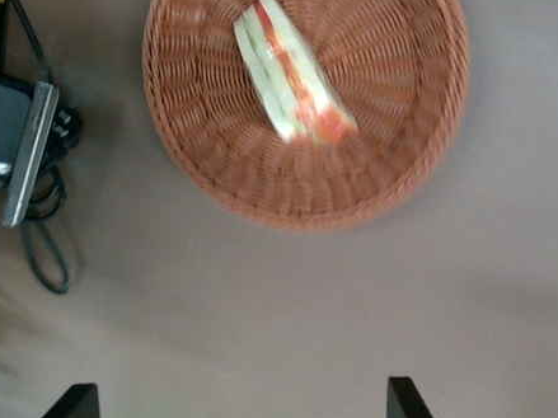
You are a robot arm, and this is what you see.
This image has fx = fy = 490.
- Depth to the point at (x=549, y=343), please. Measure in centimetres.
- Approximately 54.1 centimetres.
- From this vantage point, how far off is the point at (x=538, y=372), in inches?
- Close to 21.9 inches.
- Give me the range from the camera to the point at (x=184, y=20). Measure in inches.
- Approximately 18.4 inches.
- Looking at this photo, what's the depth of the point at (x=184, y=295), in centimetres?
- 59.8 centimetres or so.
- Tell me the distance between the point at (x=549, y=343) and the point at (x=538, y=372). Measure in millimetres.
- Around 41 millimetres.
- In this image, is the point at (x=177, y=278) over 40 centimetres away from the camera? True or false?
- True
